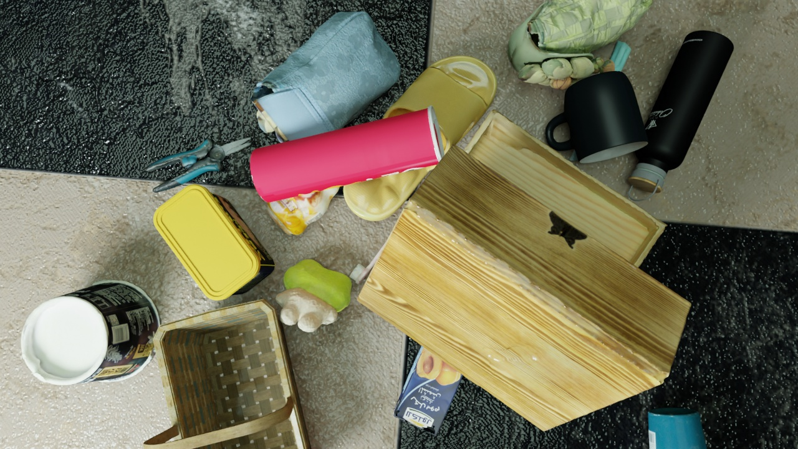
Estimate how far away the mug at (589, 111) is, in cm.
73.5
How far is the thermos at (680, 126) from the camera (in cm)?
74.5
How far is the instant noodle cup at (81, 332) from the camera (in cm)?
71.9
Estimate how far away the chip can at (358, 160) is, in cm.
67.7
